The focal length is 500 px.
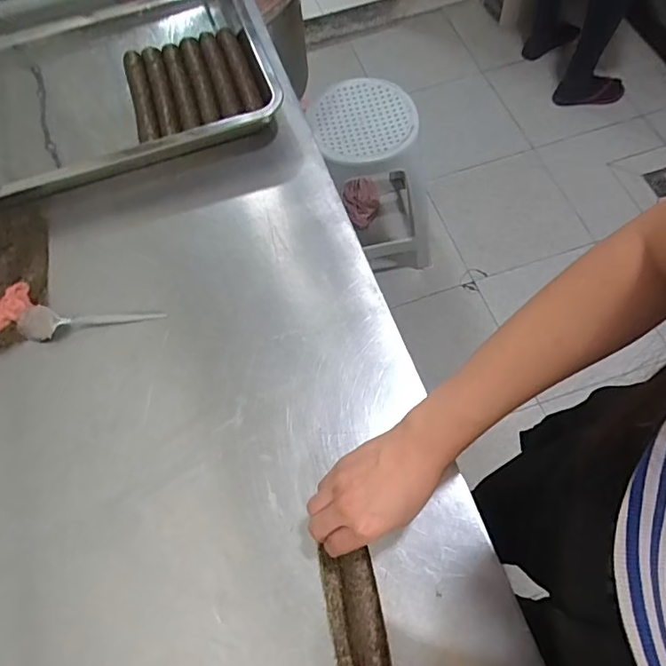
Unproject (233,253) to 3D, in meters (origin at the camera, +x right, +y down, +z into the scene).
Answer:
(-0.119, -0.095, 0.596)

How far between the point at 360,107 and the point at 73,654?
1.17 meters

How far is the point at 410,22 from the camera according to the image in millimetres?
2146

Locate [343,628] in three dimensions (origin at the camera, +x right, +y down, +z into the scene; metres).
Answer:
(0.009, 0.249, 0.420)

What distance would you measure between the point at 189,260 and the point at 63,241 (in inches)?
6.74

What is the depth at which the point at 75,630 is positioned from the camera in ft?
1.43

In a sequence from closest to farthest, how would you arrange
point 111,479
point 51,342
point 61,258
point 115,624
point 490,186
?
point 115,624
point 111,479
point 51,342
point 61,258
point 490,186

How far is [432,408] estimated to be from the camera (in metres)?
0.39

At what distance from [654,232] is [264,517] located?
1.261 feet

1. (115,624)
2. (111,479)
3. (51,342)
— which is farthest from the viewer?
(51,342)

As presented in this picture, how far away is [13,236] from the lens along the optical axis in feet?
2.04

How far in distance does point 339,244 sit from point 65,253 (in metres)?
0.34

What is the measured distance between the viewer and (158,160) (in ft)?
2.16

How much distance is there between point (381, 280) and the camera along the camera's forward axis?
1.51m

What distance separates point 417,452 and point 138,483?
0.28m

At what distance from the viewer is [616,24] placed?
169.6 cm

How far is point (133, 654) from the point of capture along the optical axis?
0.42 meters

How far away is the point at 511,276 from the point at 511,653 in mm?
1222

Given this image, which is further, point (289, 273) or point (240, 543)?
point (289, 273)

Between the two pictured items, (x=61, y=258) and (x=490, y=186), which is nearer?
(x=61, y=258)

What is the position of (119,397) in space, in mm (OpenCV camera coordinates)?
(-222, 67, 517)

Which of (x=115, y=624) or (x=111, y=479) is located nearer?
(x=115, y=624)

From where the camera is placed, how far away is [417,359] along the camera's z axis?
1456mm
